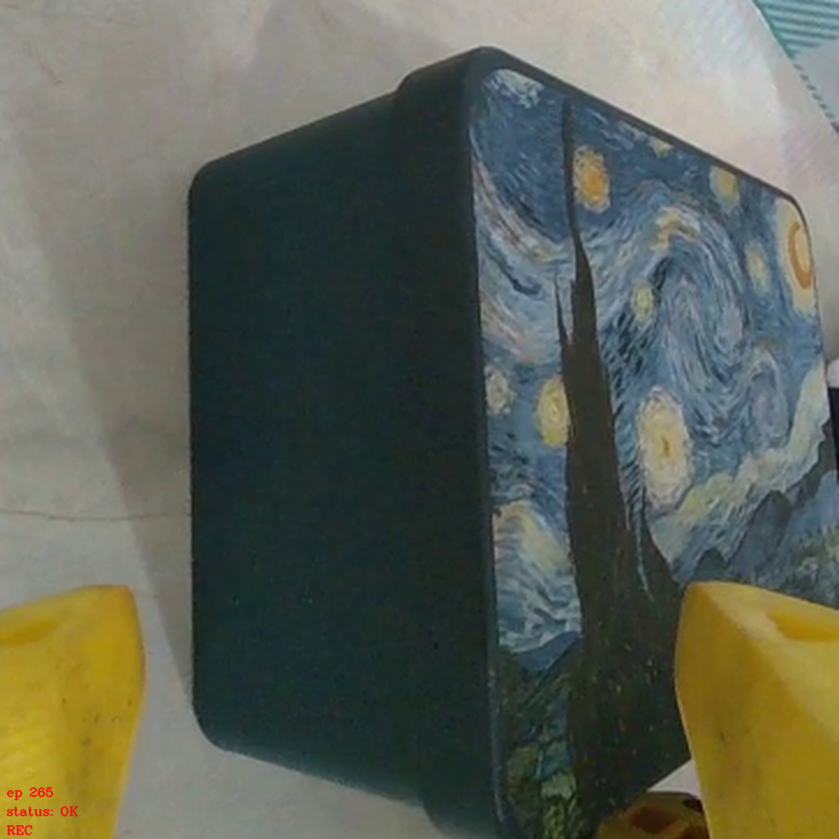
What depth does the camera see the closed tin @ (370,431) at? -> 0.148m
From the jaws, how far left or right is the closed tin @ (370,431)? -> 0.005m left
